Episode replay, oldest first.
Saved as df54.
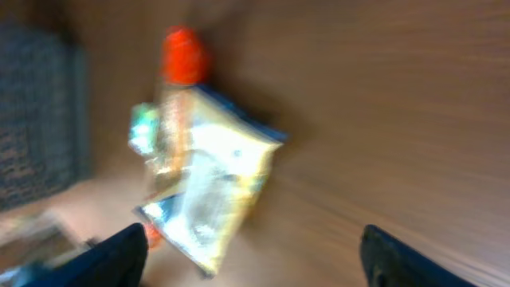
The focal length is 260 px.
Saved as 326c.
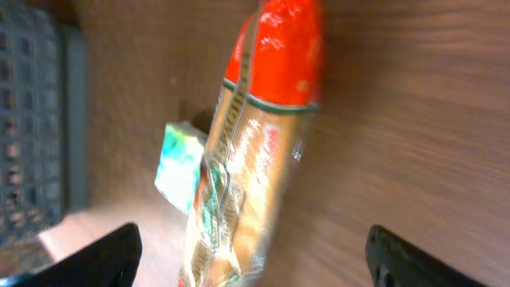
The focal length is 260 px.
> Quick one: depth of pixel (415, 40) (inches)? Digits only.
6.0
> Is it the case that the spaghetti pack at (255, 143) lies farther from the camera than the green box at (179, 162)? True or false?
false
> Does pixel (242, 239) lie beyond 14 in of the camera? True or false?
false
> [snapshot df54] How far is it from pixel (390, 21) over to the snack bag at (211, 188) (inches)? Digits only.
9.9
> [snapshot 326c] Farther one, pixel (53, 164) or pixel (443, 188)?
pixel (53, 164)
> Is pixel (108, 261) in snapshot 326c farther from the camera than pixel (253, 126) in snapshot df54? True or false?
false
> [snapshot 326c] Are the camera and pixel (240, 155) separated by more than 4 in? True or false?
true
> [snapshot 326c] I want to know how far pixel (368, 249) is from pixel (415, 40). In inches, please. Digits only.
5.0
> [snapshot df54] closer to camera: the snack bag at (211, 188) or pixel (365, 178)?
pixel (365, 178)
